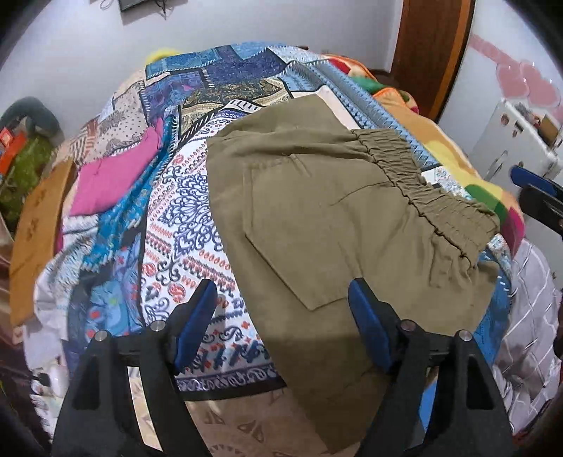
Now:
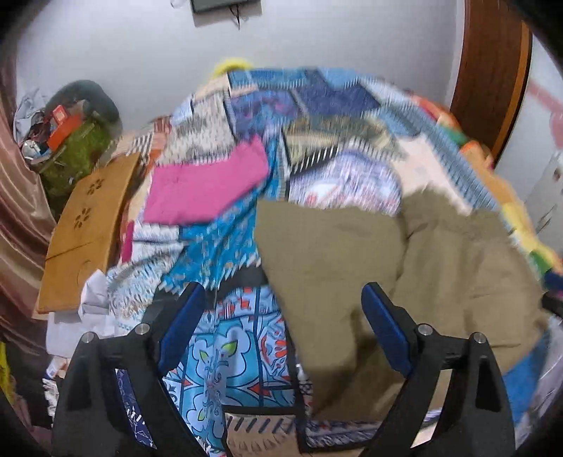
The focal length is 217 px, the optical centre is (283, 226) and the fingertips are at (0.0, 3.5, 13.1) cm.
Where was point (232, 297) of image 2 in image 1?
[115, 258]
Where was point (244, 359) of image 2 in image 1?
[120, 309]
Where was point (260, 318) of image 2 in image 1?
[127, 269]
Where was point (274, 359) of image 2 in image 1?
[131, 303]
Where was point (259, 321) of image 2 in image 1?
[126, 272]
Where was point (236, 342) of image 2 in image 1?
[117, 295]
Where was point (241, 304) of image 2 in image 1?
[118, 261]
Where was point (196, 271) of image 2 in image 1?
[105, 246]
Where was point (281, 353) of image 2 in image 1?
[134, 296]
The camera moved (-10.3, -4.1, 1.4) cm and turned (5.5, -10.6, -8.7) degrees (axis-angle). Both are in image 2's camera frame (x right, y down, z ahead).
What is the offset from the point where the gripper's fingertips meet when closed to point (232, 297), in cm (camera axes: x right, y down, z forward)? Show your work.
In image 1: (115, 258)
Lens distortion: too large to triangulate
Depth ~ 20.2 cm
Right of the camera ~ -5.0 cm
Down from the camera ~ 7.0 cm
Offset = (right, down, depth) - fingertips = (-5.0, 7.0, 20.2) - (0.0, 3.5, 13.1) = (-5.0, 3.5, 7.1) cm
Between the fingers? no
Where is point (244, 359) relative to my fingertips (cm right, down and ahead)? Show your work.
In image 1: (120, 309)
Lens distortion: too large to triangulate
Depth ~ 15.6 cm
Right of the camera ~ -3.3 cm
Down from the camera ~ 11.2 cm
Offset = (right, down, depth) - fingertips = (-3.3, 11.2, 15.6) - (0.0, 3.5, 13.1) = (-3.3, 7.7, 2.5) cm
Between the fingers? no
